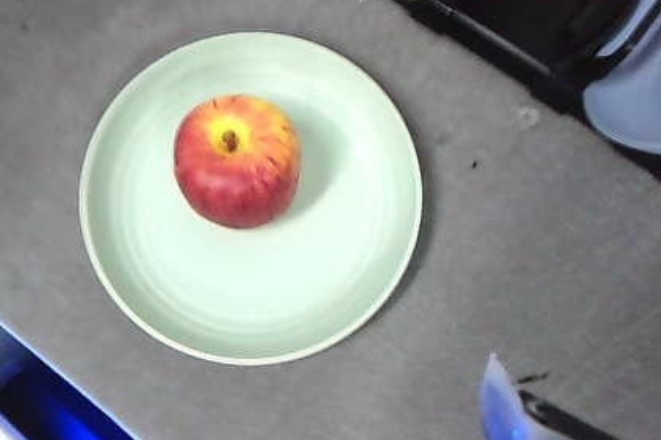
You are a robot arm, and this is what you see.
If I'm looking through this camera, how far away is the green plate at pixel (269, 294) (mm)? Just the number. 424
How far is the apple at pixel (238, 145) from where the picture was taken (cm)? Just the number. 37.9
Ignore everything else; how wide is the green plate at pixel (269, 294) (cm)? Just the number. 19.9
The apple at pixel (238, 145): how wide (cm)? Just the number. 6.8
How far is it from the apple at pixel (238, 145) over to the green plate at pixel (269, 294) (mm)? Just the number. 94
